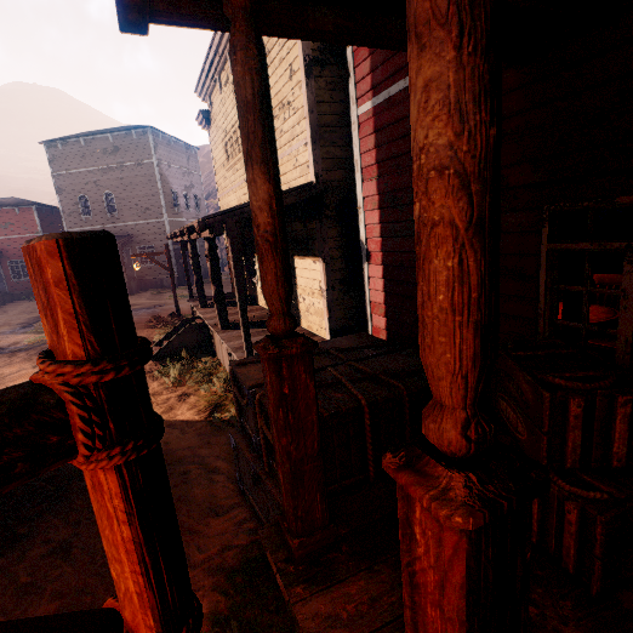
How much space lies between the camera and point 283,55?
312 inches

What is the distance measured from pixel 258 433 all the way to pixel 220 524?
1.37 m

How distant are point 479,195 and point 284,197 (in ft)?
22.4

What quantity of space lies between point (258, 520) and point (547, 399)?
363 cm

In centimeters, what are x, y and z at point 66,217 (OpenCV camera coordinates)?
(-1861, -731, 2905)

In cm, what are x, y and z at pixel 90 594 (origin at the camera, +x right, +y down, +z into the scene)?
(-229, 283, 387)

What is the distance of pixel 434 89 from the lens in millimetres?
884

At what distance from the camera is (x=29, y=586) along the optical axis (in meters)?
4.06

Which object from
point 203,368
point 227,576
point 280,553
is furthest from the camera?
point 203,368

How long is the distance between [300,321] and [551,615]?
797 cm

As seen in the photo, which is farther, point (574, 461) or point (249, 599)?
point (249, 599)

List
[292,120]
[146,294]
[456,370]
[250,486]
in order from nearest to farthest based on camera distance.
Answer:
[456,370], [250,486], [292,120], [146,294]

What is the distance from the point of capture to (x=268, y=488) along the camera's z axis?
12.9ft

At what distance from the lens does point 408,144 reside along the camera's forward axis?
16.8 feet

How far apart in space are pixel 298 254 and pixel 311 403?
6.76 metres

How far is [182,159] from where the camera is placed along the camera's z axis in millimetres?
31682

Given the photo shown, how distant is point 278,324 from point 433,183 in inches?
67.5

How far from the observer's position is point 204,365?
1049cm

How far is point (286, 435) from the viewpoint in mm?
2615

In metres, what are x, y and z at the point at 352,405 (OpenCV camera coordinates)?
(0.32, 0.81, 3.47)

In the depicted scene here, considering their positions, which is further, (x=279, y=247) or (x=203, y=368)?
(x=203, y=368)

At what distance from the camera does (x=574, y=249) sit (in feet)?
11.1
